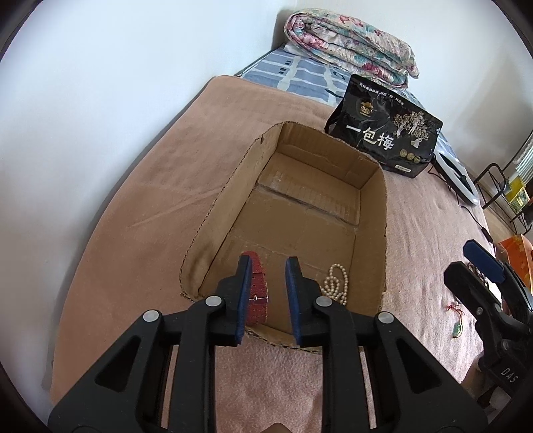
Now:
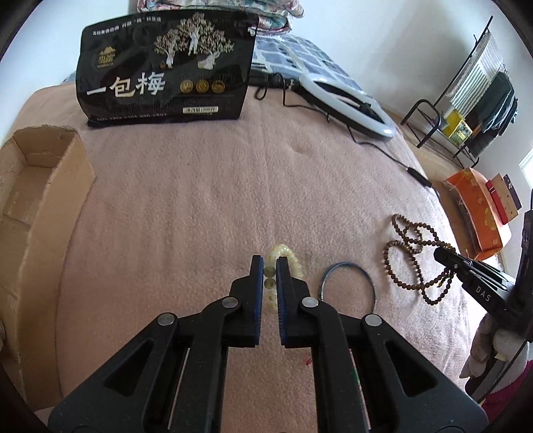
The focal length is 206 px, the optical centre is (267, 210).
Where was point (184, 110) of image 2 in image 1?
[396, 166]
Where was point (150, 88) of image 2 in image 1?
[384, 145]
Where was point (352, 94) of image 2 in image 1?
[456, 166]
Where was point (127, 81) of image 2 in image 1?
[373, 132]
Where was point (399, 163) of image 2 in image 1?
[478, 223]
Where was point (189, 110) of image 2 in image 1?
[398, 167]
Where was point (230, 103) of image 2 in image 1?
[416, 170]
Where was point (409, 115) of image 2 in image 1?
[481, 176]
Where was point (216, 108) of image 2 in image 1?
[409, 170]
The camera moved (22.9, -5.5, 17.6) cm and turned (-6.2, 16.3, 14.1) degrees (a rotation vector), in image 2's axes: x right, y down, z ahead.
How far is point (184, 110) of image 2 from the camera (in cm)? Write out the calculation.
Same point in image 1: (396, 166)
Lens distortion: too large to triangulate
Depth ≈ 22.5 cm
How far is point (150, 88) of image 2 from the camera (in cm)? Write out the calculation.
Same point in image 1: (384, 145)
Lens distortion: too large to triangulate
Depth ≈ 19.0 cm
